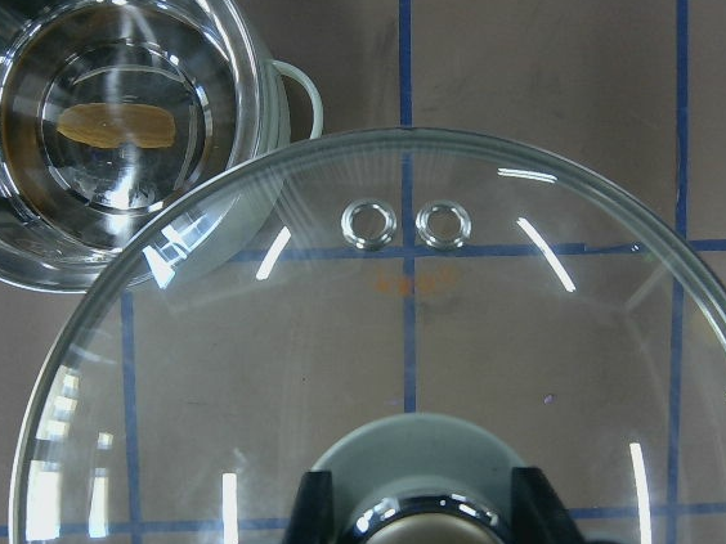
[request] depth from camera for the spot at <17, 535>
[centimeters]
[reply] 18.8 centimeters.
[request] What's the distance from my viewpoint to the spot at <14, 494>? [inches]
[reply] 7.4 inches.
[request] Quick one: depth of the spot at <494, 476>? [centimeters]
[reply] 14.3 centimeters.
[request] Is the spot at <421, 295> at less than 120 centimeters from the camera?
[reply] Yes.
